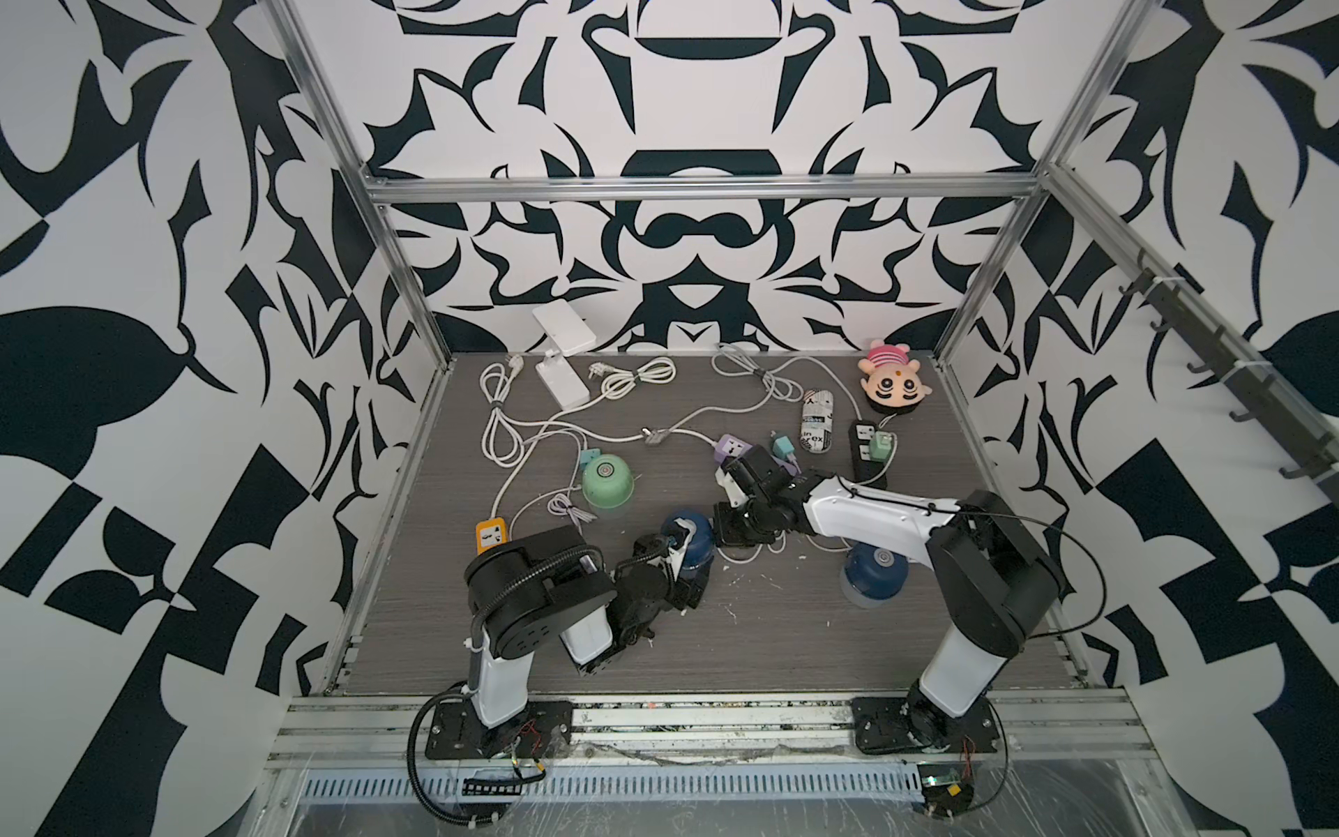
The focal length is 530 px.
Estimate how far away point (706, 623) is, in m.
0.853
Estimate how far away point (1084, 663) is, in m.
0.860
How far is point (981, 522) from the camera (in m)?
0.527
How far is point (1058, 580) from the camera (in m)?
0.494
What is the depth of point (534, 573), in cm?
46.6
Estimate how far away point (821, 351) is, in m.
1.265
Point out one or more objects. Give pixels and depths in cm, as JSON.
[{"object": "white folding desk lamp", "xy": [568, 335], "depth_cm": 91.0}, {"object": "cream thick power cord", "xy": [655, 436], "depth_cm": 104.9}, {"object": "pink cartoon face toy", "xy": [891, 382], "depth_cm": 106.5}]
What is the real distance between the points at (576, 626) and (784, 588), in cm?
48.1
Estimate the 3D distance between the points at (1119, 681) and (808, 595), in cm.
47.2
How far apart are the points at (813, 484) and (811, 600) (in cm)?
31.4
